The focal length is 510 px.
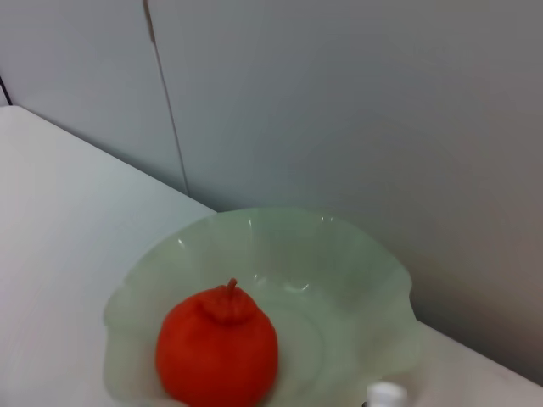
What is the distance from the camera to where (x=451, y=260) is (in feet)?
1.275

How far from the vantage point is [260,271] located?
0.447m

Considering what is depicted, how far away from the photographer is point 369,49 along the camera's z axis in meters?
0.339

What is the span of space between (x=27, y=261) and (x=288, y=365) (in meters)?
0.281

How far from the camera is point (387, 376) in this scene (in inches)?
12.49

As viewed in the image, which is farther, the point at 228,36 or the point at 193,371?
the point at 228,36

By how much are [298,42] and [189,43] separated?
4.87 inches

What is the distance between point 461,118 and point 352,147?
0.092 m

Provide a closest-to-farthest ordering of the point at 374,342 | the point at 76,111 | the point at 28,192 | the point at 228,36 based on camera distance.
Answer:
the point at 374,342, the point at 228,36, the point at 28,192, the point at 76,111

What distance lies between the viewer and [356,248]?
16.17 inches

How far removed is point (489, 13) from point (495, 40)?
0.015m

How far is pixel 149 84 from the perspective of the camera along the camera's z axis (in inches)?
20.70

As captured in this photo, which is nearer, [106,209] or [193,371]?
[193,371]

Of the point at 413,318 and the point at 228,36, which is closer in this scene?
the point at 413,318

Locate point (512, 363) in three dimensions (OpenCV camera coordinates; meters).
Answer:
(0.183, 0.124, 0.404)

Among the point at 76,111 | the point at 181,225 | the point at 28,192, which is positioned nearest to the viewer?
the point at 181,225

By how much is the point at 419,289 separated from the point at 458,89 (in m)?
0.181

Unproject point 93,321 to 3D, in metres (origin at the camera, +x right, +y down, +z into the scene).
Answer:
(-0.153, 0.098, 0.433)

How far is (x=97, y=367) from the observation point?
0.395m

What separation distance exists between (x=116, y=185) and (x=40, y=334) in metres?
0.213

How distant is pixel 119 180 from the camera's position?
0.604 metres

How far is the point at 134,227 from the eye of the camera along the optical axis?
530 millimetres

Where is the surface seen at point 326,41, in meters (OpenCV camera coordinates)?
(0.034, -0.113, 0.358)
